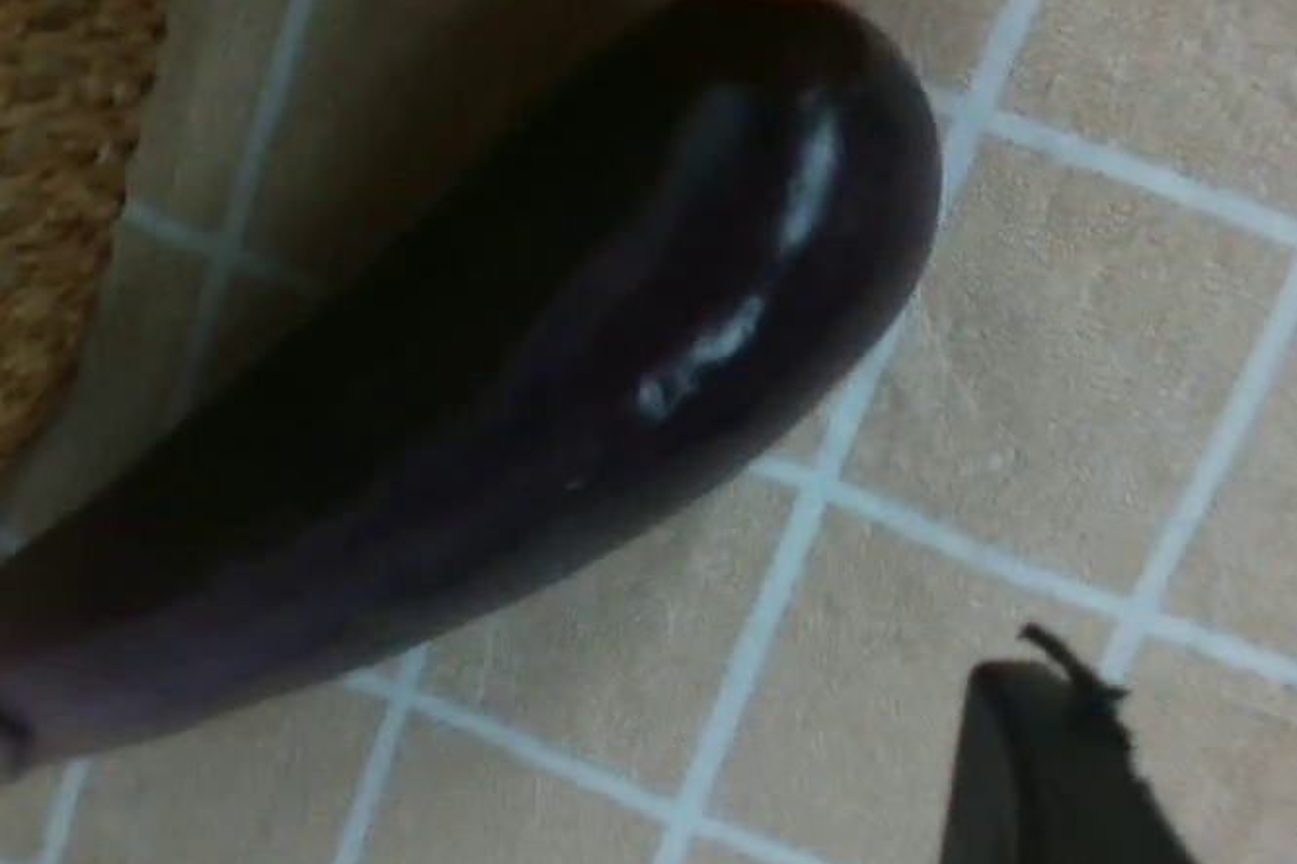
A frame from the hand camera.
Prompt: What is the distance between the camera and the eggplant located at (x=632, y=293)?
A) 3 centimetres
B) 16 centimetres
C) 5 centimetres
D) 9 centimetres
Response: B

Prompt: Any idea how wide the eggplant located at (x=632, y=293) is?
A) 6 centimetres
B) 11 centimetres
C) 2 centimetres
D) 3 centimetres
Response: D

